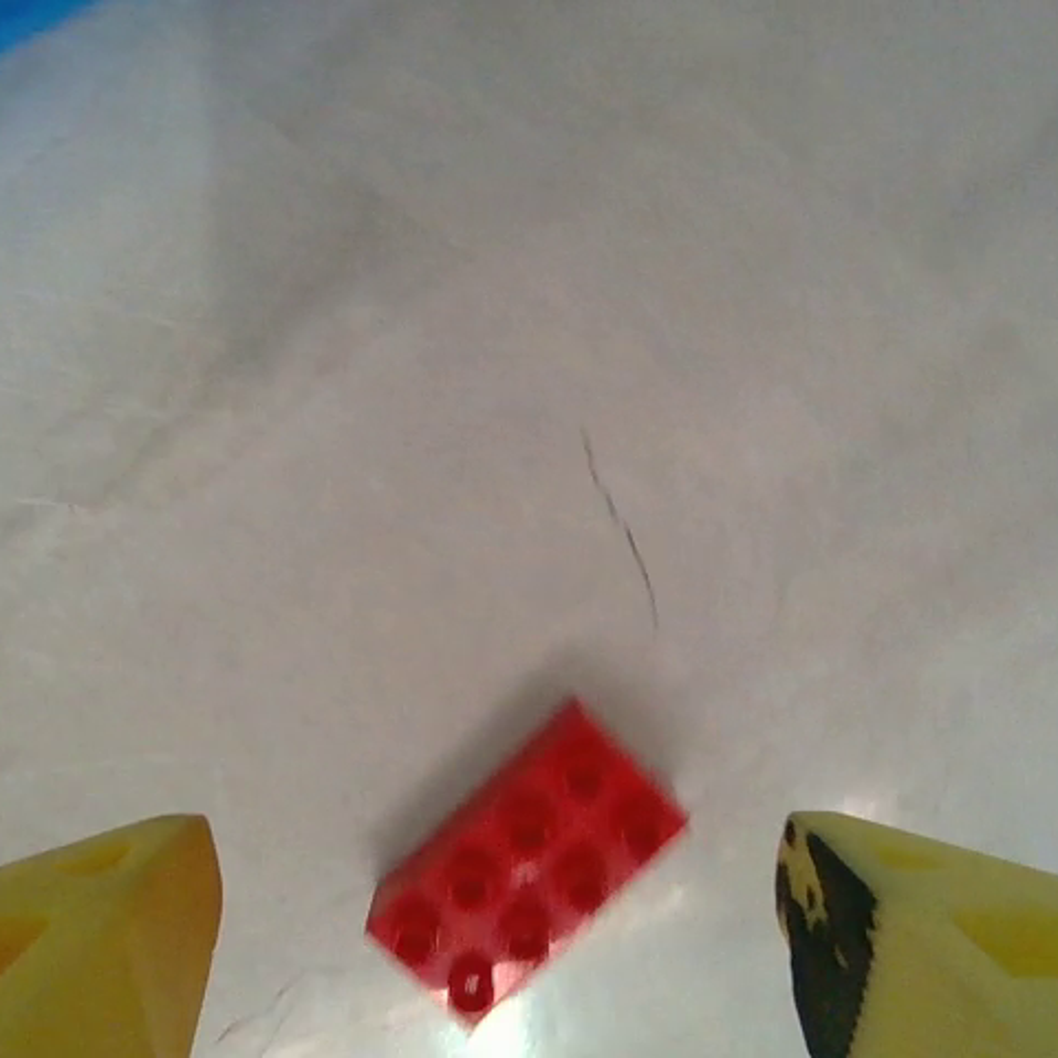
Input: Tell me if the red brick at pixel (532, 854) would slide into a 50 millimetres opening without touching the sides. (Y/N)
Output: Y
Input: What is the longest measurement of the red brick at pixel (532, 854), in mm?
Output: 63
